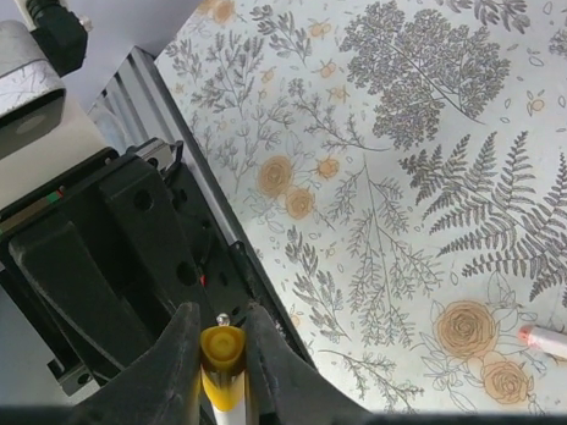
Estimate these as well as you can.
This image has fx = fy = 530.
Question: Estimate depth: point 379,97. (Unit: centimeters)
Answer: 45.5 cm

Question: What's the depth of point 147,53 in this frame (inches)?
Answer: 27.3 in

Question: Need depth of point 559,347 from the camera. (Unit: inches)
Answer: 12.9 in

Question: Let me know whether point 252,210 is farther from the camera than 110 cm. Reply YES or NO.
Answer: NO

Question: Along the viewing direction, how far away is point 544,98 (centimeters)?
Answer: 38.1 cm

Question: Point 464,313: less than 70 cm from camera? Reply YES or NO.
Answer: YES

